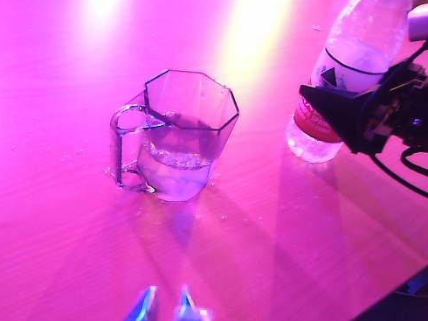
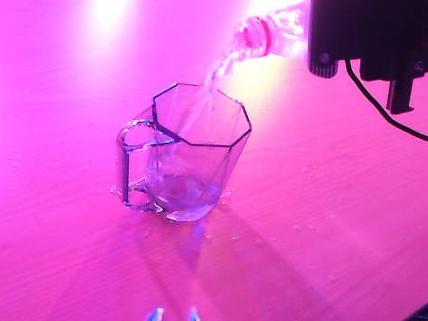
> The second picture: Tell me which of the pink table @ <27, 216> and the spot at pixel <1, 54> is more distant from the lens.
The spot at pixel <1, 54>
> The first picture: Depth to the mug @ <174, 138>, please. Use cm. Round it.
31 centimetres
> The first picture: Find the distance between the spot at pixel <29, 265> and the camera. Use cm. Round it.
31 centimetres
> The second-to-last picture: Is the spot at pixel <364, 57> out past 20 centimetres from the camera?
Yes
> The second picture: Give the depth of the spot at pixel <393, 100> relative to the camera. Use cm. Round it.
35 centimetres
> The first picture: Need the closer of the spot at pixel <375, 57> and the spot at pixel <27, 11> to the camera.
The spot at pixel <375, 57>
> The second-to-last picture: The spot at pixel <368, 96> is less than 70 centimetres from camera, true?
Yes
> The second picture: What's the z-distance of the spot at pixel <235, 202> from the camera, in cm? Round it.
41 centimetres
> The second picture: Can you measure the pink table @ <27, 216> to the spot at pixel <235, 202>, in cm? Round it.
19 centimetres
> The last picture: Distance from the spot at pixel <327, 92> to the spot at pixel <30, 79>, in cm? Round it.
40 centimetres
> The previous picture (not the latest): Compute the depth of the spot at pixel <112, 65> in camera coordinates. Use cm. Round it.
51 centimetres
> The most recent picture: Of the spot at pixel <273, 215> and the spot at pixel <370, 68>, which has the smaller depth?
The spot at pixel <370, 68>
